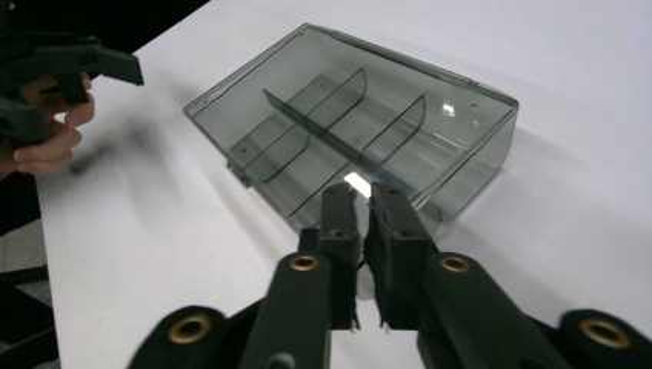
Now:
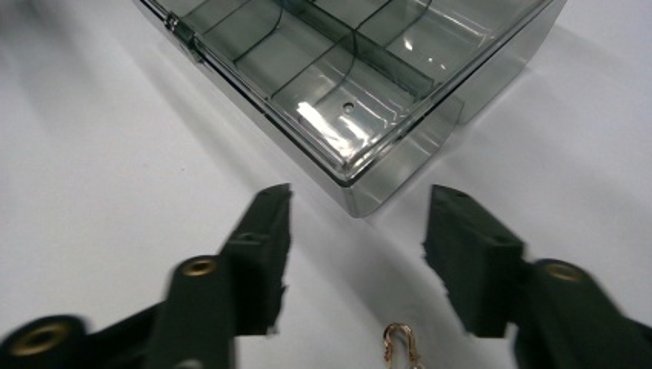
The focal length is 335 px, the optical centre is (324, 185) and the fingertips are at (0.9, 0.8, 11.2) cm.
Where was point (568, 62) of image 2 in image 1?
[537, 162]
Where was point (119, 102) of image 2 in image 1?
[193, 208]
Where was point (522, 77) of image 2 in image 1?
[499, 177]
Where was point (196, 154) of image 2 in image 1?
[247, 248]
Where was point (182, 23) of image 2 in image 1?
[236, 164]
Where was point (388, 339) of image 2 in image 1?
out of view
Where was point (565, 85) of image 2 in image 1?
[535, 182]
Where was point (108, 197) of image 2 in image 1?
[184, 283]
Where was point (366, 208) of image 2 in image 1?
[367, 292]
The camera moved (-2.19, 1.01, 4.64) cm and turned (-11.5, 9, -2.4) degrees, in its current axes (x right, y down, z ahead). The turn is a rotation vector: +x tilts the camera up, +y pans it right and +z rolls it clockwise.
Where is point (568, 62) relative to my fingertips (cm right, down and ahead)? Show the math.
In image 1: (537, 162)
Lens distortion: small
With the camera's turn undone = (537, 162) rotated by (11.5, -9, 2.4) degrees = (476, 105)
Parallax in x = 476 - 568 = -92 px
Pixels from centre = 476 - 324 = 152 px
Depth = (focal length * move right - pixels from centre * move ahead) / parallax = (335 * (-2.19) - 152 * 4.64) / (-92) = (-733.65 - 705.28) / (-92) = -1438.93 / (-92) = 15.6 cm
Right of the camera ~ 11.5 cm
Down from the camera ~ -5.9 cm
Offset = (right, down, depth) - fingertips = (11.5, -5.9, 15.6) - (0.9, 0.8, 11.2) = (10.6, -6.7, 4.4) cm
Between the fingers? no
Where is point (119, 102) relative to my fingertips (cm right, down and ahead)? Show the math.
In image 1: (193, 208)
Lens distortion: small
With the camera's turn undone = (193, 208) rotated by (11.5, -9, 2.4) degrees = (127, 132)
Parallax in y = 132 - 102 = 30 px
Pixels from centre = 132 - 185 = -53 px
Depth = (focal length * move down - pixels from centre * move ahead) / parallax = (335 * 1.01 - (-53) * 4.64) / 30 = (338.35 - (-245.92)) / 30 = 584.27 / 30 = 19.5 cm
Right of the camera ~ -12.1 cm
Down from the camera ~ -4.9 cm
Offset = (right, down, depth) - fingertips = (-12.1, -4.9, 19.5) - (0.9, 0.8, 11.2) = (-13.0, -5.7, 8.3) cm
Between the fingers? no
